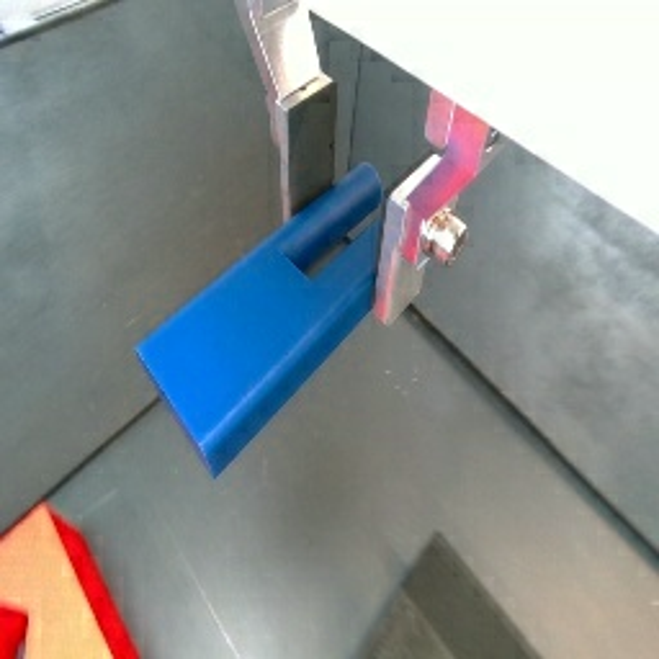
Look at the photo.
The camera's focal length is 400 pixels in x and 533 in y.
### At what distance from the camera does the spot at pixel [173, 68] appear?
About 31.5cm

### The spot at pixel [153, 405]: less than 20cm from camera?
No

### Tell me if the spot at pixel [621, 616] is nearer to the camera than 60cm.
Yes

